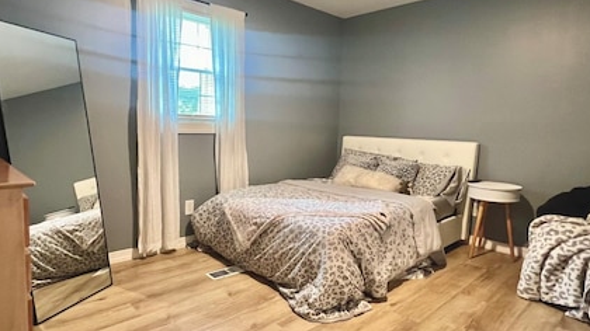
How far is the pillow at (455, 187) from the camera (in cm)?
327.1
